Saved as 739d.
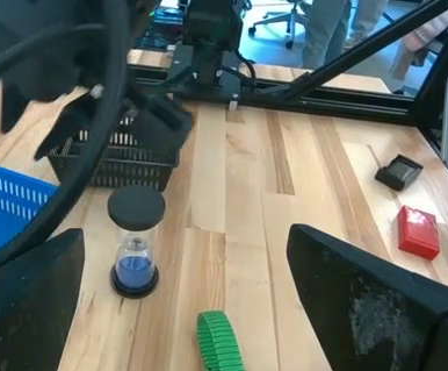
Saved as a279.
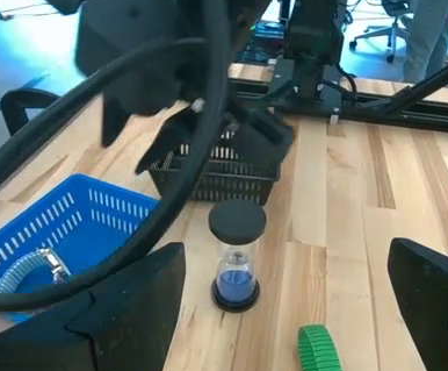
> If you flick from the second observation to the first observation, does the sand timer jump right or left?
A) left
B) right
A
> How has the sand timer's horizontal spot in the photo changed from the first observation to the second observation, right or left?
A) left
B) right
B
